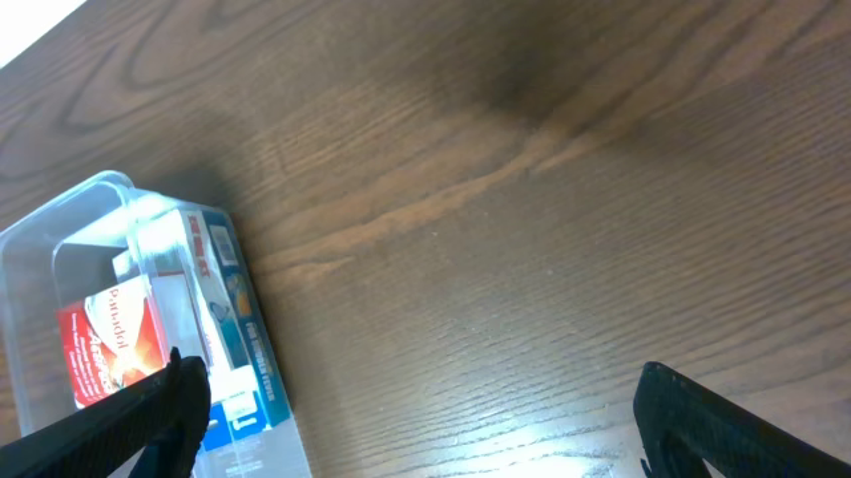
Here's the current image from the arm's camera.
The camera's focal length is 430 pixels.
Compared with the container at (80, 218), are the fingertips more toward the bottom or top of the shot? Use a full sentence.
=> The fingertips are closer to the bottom edge than the container at (80, 218).
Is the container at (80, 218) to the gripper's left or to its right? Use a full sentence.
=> For alignment with the container at (80, 218), the direction of travel is left.
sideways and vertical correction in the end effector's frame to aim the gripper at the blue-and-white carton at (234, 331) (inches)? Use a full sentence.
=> Aligning the claw with the blue-and-white carton at (234, 331) in the gripper's own frame takes 5.2 in to the left and 4.4 in down.
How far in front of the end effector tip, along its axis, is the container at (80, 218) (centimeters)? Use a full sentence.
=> The forward distance from the fingertips along the tool axis to the container at (80, 218) is 19.9 cm.
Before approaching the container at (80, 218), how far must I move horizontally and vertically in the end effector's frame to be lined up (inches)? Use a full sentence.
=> The sideways and vertical offset from the gripper's axis to the container at (80, 218) is 9.3 in to the left and 1.5 in down.
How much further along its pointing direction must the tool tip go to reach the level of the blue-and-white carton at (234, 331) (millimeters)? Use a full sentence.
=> Moving straight along its axis, the tool tip reaches the level of the blue-and-white carton at (234, 331) after 172 mm.
